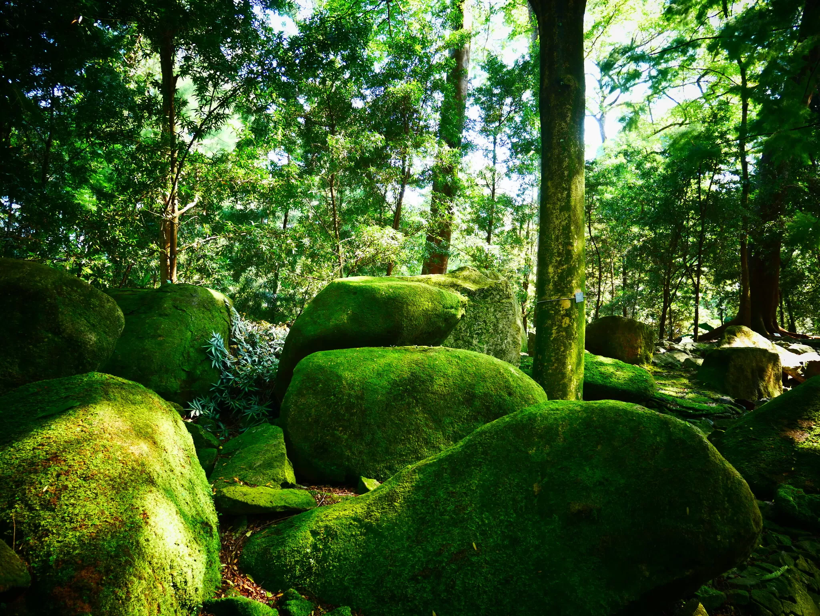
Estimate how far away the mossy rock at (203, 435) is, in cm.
375.6
